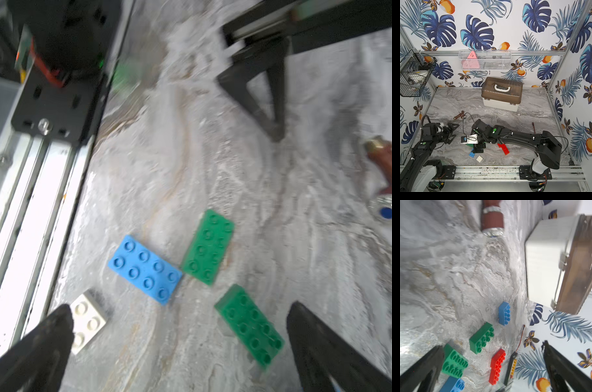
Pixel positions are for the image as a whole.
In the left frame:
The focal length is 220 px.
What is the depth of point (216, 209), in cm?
25.5
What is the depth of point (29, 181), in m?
0.23
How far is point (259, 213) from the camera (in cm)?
26.2
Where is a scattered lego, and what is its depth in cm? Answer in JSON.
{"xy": [145, 269], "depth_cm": 21.4}
